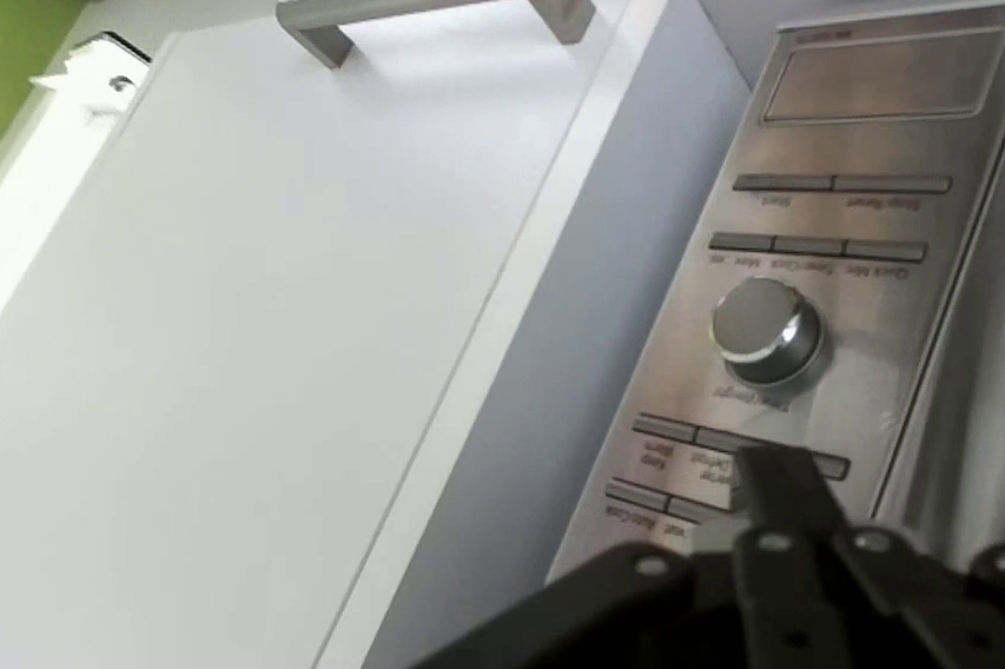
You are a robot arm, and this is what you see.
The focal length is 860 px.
Operator: is the round silver knob thinner than 60 mm across
Yes or no?
Robot: Yes
